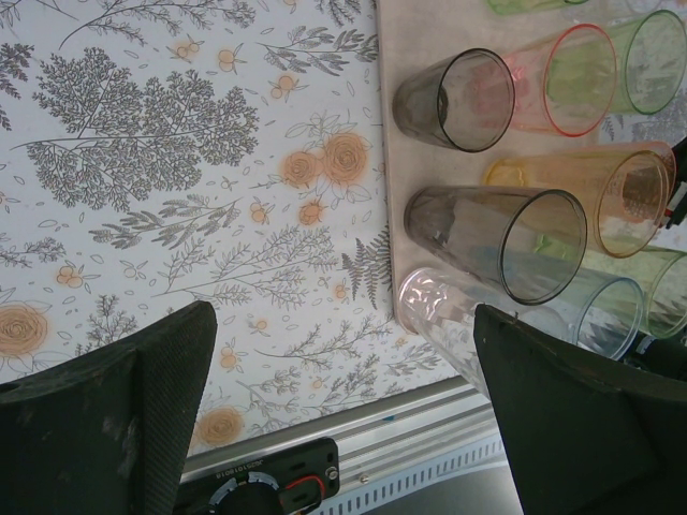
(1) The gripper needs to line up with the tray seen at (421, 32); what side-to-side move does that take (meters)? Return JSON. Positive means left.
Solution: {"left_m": -0.066}
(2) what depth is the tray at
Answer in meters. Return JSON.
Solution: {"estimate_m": 0.360}
